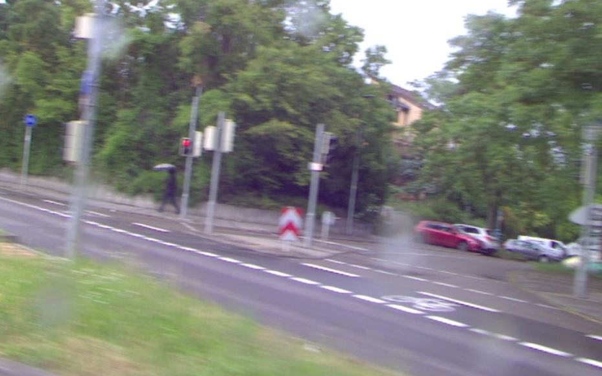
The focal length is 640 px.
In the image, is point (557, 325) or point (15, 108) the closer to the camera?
point (557, 325)

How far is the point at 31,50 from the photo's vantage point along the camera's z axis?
92.9ft

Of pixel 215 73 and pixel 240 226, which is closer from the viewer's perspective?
pixel 240 226

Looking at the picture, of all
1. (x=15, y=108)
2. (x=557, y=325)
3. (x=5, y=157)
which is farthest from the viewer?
(x=5, y=157)

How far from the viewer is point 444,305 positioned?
1061 centimetres

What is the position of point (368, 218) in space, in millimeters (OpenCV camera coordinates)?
(3128, 1375, 29934)

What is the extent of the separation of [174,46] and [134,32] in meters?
1.72

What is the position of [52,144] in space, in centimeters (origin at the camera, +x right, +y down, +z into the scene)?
(-1091, -182, 2771)

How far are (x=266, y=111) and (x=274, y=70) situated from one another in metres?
1.65

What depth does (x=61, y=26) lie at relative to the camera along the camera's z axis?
26247 mm

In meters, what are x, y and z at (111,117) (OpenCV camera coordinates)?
(-8.74, -3.15, 29.29)

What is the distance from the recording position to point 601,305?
502 inches

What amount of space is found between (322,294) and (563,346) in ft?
11.2

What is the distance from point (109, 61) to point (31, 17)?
6.21 metres

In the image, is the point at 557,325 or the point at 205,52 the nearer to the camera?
the point at 557,325

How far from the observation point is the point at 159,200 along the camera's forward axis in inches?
963

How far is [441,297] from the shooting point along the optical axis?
458 inches

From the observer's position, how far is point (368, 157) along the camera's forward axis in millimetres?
28485

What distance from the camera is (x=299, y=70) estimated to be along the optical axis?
23804 mm

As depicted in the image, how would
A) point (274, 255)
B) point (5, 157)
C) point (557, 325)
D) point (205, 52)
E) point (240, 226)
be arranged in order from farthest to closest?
point (5, 157) → point (205, 52) → point (240, 226) → point (274, 255) → point (557, 325)

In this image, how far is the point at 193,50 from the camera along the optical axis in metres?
25.0

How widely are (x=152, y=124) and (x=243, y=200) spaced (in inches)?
198

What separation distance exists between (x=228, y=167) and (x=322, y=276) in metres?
13.7
